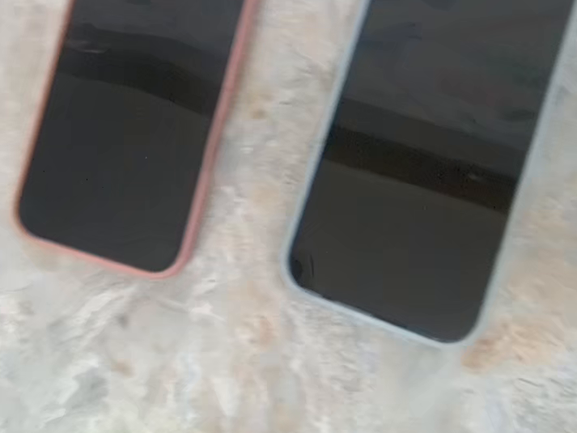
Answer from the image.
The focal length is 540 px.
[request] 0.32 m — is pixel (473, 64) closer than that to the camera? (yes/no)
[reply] Yes
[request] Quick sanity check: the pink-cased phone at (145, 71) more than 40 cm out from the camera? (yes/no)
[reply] No
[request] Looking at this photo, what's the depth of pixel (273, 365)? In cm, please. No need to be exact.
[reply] 21 cm
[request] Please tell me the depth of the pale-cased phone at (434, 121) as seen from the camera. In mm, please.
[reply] 207 mm
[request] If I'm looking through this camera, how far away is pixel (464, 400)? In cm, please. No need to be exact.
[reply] 21 cm
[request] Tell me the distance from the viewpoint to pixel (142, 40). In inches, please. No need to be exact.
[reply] 8 in
